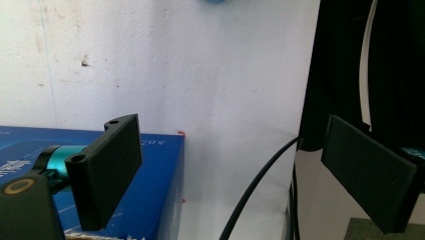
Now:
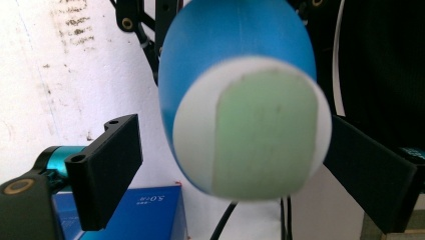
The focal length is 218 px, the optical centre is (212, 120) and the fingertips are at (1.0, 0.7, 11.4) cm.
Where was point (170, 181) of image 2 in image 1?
[173, 130]
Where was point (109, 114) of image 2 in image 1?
[113, 36]
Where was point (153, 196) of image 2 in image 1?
[152, 140]
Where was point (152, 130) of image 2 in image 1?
[162, 62]
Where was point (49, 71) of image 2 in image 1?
out of view
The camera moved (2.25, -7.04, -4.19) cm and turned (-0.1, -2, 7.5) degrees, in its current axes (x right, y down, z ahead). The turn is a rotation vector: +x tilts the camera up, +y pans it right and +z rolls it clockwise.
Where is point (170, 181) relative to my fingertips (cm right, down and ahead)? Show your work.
Match in image 1: (173, 130)
Lens distortion: small
Without the rotation = (173, 130) rotated by (0.1, 2, -7.5) degrees = (182, 134)
Parallax in y = 134 - 181 = -47 px
Pixels from centre = 134 - 120 = 14 px
Depth = (focal length * move down - pixels from centre * move ahead) / parallax = (218 * (-7.04) - 14 * (-4.19)) / (-47) = (-1534.72 - (-58.66)) / (-47) = -1476.06 / (-47) = 31.4 cm
Right of the camera = (x - centre x) * depth / focal length = (170 - 212) * 31.4 / 218 = -6.0 cm
Down from the camera = (y - centre y) * depth / focal length = (181 - 120) * 31.4 / 218 = 8.8 cm
From the fingertips = (right, down, depth) - fingertips = (-6.0, 8.8, 31.4) - (1.0, 0.7, 11.4) = (-7.0, 8.1, 20.0) cm
Between the fingers? no
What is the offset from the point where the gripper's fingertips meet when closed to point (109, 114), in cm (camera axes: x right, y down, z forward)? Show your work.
Match in image 1: (113, 36)
Lens distortion: small
Without the rotation = (113, 36) rotated by (0.1, 2, -7.5) degrees = (112, 50)
Parallax in y = 50 - 114 = -64 px
Pixels from centre = 50 - 120 = -70 px
Depth = (focal length * move down - pixels from centre * move ahead) / parallax = (218 * (-7.04) - (-70) * (-4.19)) / (-64) = (-1534.72 - 293.3) / (-64) = -1828.02 / (-64) = 28.6 cm
Right of the camera = (x - centre x) * depth / focal length = (109 - 212) * 28.6 / 218 = -13.5 cm
Down from the camera = (y - centre y) * depth / focal length = (114 - 120) * 28.6 / 218 = -0.8 cm
From the fingertips = (right, down, depth) - fingertips = (-13.5, -0.8, 28.6) - (1.0, 0.7, 11.4) = (-14.5, -1.5, 17.2) cm
Between the fingers? no
